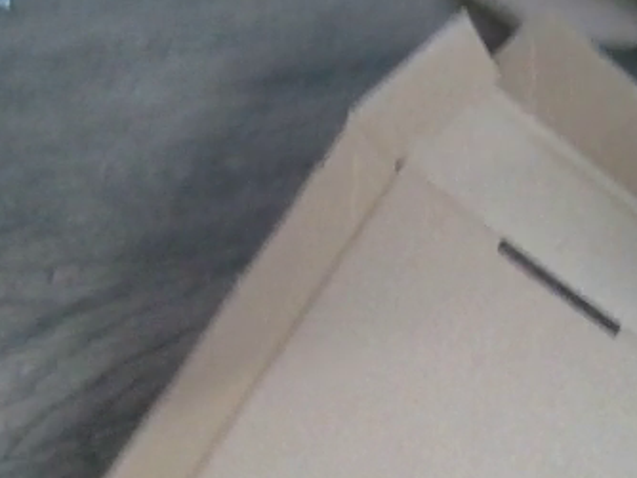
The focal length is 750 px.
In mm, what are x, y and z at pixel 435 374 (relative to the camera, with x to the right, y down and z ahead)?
(37, 44, 245)

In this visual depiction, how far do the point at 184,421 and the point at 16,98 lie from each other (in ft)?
0.447

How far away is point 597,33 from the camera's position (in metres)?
0.301

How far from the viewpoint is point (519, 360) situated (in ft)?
0.825

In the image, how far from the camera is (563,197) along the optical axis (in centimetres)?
25.6

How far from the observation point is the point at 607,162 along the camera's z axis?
0.825 ft

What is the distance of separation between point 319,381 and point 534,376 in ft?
0.236

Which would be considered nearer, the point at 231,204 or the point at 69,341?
the point at 69,341

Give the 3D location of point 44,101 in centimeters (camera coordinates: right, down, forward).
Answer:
(-10.0, -5.0, 26.9)

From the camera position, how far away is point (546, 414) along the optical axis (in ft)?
0.823

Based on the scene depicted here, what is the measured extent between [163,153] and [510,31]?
0.148m

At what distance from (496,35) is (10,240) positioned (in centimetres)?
20.5

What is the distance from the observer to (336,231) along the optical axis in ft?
0.775

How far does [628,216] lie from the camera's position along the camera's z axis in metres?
0.260

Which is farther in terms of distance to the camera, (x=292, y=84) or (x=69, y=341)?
(x=292, y=84)

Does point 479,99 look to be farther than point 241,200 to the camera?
No

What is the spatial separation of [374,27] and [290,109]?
5.0 cm

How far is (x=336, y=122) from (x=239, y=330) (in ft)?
0.341

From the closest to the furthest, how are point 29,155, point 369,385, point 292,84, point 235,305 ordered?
point 235,305
point 369,385
point 29,155
point 292,84

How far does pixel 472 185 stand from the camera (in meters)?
0.252

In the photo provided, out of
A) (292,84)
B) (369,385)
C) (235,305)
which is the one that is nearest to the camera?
(235,305)

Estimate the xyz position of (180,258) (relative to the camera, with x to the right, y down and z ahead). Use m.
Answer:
(-0.049, 0.007, 0.263)

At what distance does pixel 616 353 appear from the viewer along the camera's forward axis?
259mm
